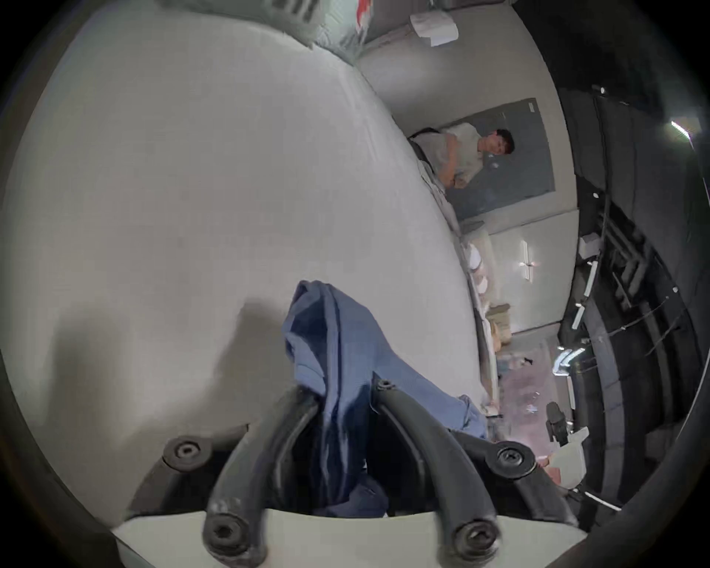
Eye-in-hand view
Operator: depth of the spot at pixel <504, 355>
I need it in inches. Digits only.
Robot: 200.3
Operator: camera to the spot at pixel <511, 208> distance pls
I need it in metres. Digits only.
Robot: 2.496
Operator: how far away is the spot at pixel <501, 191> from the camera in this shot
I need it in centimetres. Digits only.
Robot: 237.2
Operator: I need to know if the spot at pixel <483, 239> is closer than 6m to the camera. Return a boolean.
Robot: True
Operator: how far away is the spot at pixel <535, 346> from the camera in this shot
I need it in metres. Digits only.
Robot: 4.424
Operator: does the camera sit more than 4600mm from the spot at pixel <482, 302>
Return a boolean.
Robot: False
